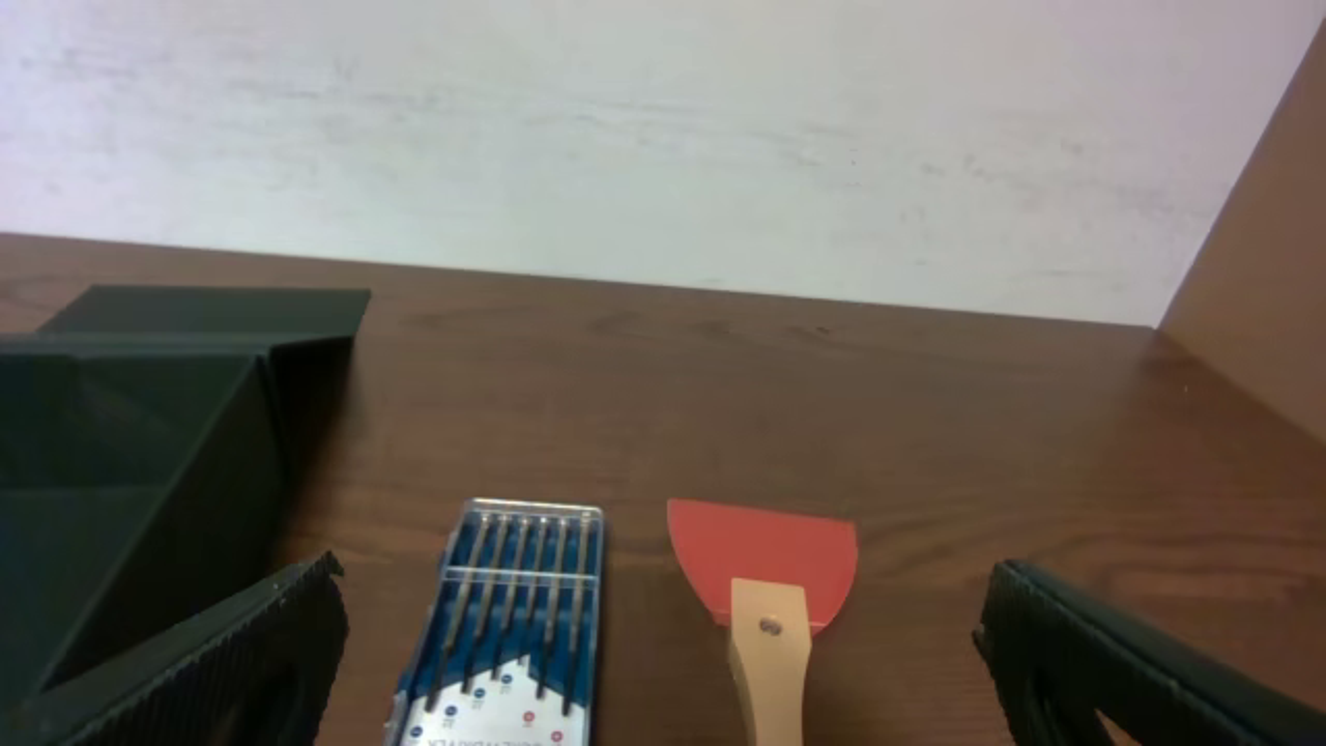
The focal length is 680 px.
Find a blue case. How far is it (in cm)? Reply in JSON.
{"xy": [508, 620], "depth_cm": 28.6}
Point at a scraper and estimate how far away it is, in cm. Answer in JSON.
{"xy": [765, 591], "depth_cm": 30.0}
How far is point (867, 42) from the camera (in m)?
0.52
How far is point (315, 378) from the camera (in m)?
0.43
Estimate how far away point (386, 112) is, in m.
0.53
